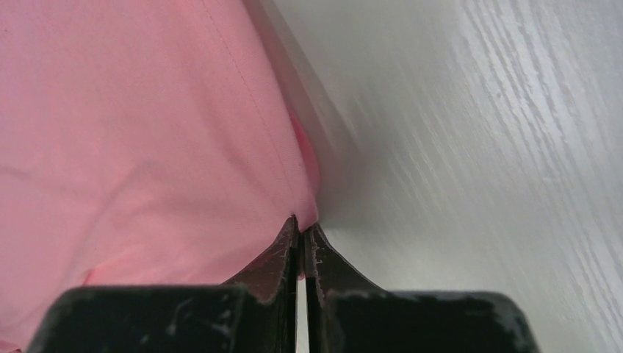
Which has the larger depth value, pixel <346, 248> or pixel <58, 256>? pixel <58, 256>
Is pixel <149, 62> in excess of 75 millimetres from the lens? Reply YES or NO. YES
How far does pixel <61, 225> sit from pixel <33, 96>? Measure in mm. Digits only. 85
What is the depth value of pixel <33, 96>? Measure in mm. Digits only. 173
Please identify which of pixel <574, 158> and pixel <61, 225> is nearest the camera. pixel <574, 158>
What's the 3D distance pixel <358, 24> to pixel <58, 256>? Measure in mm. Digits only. 250
